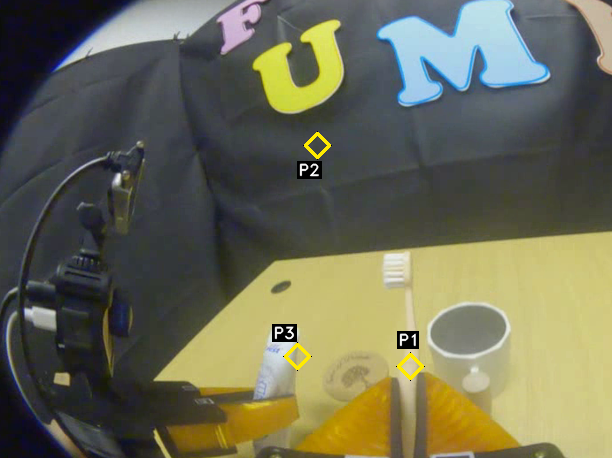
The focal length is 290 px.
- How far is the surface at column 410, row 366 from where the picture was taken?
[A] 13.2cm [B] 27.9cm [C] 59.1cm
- A
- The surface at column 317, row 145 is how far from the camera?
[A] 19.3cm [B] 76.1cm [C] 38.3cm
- B
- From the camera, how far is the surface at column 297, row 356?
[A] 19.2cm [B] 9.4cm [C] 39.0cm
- C
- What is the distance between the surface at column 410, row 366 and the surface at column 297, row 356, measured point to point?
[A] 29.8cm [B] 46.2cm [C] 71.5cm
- A
